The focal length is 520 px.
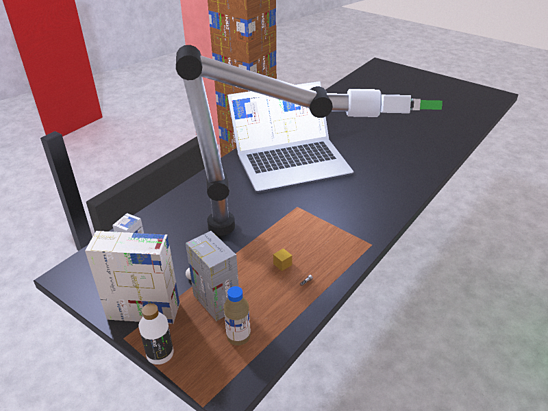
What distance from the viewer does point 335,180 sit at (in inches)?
61.60

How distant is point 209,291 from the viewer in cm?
110.0

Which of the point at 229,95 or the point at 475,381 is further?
the point at 475,381

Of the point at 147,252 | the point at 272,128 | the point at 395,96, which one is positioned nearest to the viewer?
the point at 147,252

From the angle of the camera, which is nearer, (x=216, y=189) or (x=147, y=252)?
(x=147, y=252)

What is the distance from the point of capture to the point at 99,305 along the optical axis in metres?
1.186

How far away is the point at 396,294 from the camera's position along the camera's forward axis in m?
2.380

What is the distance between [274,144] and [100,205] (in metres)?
0.950

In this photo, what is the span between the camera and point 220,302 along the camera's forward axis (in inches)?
44.05

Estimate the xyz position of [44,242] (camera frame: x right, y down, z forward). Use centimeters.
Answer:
(-118.3, 19.3, 268.2)

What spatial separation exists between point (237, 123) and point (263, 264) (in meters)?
0.558

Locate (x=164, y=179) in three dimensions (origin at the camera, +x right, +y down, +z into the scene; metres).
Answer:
(-0.529, -0.127, 2.502)

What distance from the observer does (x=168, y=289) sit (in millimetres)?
1089

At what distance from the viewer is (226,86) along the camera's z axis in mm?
2810

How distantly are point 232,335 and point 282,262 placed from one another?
24.2cm

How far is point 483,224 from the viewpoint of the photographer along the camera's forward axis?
2.764 metres

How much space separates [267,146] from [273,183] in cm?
19.9
